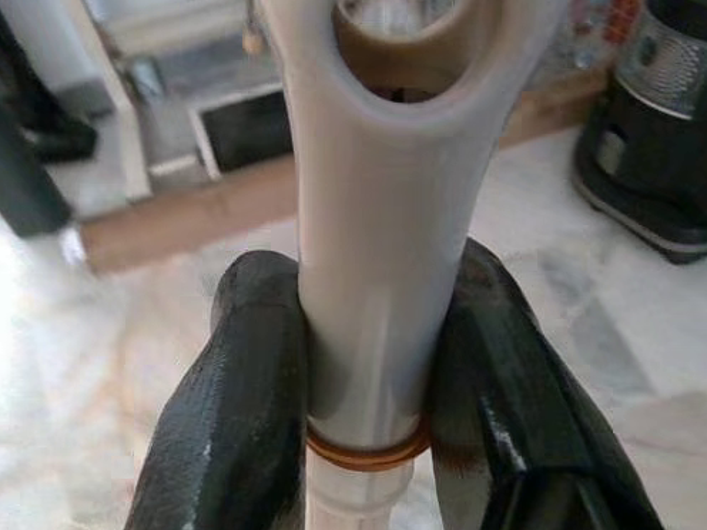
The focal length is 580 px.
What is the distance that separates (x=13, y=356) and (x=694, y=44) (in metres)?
1.194

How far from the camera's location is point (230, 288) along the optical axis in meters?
0.089

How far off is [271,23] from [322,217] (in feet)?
0.070

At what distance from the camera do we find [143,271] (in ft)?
3.583

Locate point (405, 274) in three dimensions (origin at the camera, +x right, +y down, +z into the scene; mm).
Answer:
(6, 1, 70)

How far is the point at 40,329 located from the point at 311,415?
1.096 meters

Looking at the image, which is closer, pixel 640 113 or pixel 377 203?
pixel 377 203

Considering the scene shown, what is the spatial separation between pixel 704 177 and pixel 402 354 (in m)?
0.966

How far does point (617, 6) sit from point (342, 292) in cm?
141.6

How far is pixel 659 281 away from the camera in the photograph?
0.984 meters

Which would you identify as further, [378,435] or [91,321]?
[91,321]

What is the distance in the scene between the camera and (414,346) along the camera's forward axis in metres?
0.078

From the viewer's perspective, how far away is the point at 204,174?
3.850 feet

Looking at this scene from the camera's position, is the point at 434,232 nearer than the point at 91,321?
Yes

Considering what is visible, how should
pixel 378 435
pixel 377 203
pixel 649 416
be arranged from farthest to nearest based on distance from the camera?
pixel 649 416 > pixel 378 435 > pixel 377 203

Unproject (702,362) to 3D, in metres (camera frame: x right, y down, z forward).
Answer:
(0.521, 0.146, 0.903)

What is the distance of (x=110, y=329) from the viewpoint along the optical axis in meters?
1.013

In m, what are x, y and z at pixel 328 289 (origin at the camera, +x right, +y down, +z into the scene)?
(-0.003, 0.003, 0.073)

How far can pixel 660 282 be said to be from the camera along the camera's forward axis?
0.982 m

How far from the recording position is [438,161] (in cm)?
6.1

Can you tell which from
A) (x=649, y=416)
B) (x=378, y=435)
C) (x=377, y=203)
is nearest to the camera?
(x=377, y=203)

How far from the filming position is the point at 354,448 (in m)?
0.093
